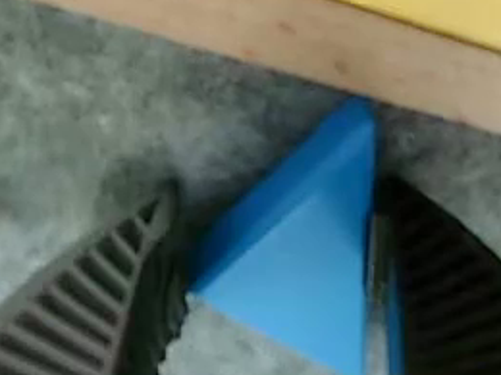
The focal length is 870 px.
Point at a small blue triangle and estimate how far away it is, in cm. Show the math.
Position in the image: (282, 258)
Edges: (211, 231), (367, 240)
Span in the image = √((367 - 211)² + (240 - 231)²) = 156 px
Real span ≈ 2.1 cm
Distance = focal length · real span / span in the image = 870 · 2.1 / 156 = 11.7 cm
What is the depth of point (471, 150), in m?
0.12
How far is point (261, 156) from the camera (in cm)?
11.4
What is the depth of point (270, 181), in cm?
11.4
